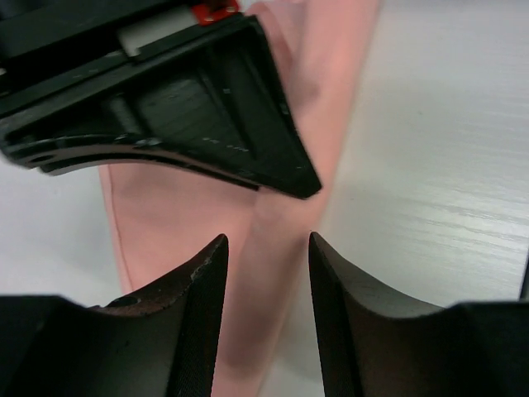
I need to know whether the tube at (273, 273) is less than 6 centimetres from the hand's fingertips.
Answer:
yes
